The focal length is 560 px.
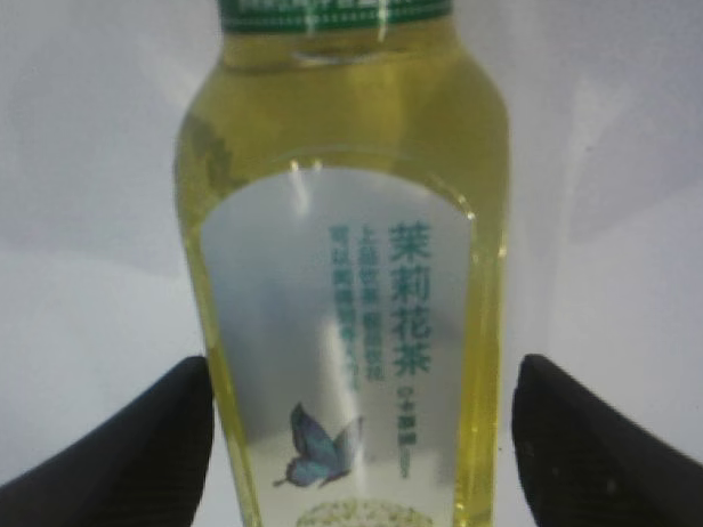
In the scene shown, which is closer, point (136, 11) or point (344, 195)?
point (344, 195)

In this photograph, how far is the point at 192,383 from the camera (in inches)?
4.19

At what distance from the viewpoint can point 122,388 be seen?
0.18m

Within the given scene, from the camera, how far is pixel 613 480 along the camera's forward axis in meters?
0.08

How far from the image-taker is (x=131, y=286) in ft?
0.54

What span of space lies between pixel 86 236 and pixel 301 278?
0.10 m

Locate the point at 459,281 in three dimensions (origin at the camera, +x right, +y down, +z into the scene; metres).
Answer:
(0.017, 0.003, 0.089)

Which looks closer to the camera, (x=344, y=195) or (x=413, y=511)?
(x=344, y=195)

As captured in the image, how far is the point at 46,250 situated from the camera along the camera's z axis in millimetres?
159

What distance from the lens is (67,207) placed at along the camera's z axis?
15.2 cm

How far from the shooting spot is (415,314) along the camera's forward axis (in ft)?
0.30

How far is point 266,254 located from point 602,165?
95 mm

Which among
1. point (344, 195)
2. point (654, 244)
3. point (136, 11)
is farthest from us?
point (654, 244)

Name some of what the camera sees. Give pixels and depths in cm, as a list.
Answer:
- bottle [353,220]: 8.2 cm

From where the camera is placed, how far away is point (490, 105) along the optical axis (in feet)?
0.43

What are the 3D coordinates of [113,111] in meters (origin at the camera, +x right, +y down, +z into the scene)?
(-0.059, -0.038, 0.139)

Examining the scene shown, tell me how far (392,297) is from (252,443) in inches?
1.68

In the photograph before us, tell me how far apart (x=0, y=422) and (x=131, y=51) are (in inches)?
5.40
